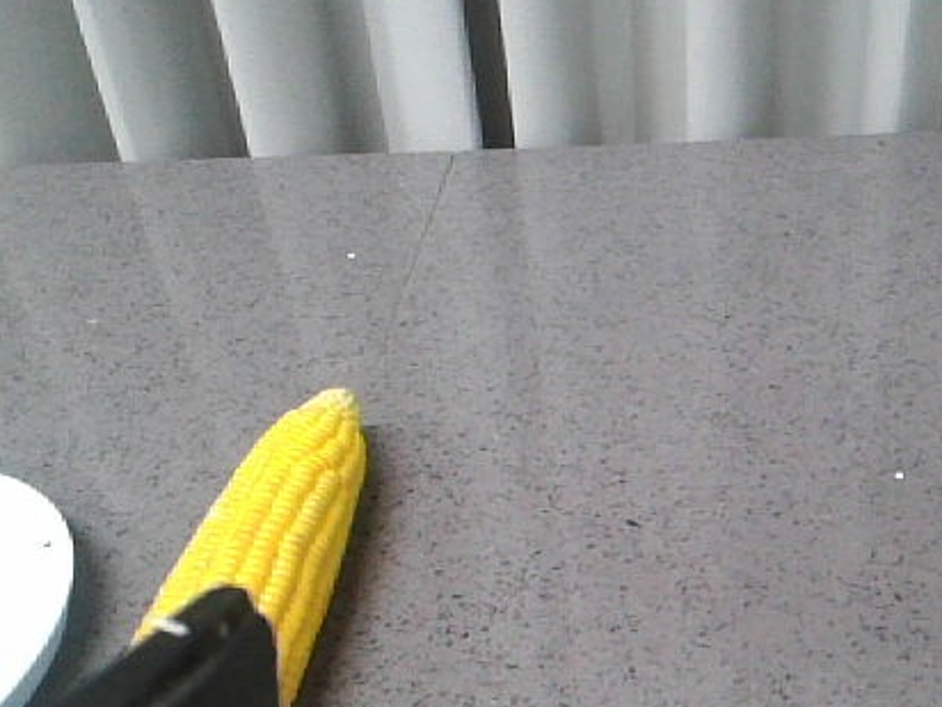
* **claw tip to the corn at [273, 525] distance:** 0.28 meters
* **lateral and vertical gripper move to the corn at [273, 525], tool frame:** left: 0.12 meters and down: 0.11 meters
